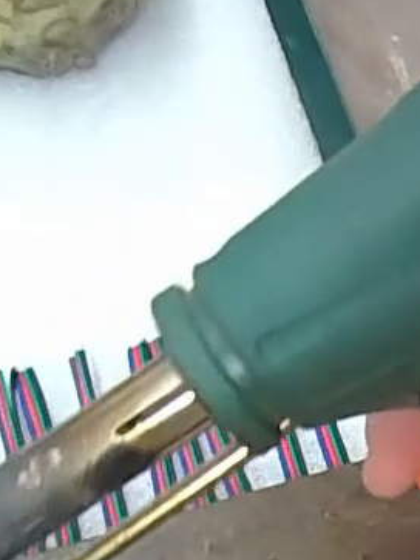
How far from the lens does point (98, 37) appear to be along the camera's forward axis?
1.054ft

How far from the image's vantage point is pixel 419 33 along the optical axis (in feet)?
2.421

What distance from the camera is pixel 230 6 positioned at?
338 mm

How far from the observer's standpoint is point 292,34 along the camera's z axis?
0.339 meters

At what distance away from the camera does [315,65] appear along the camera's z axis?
335 mm

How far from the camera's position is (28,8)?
0.299 m

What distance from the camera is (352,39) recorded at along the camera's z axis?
72.0 centimetres
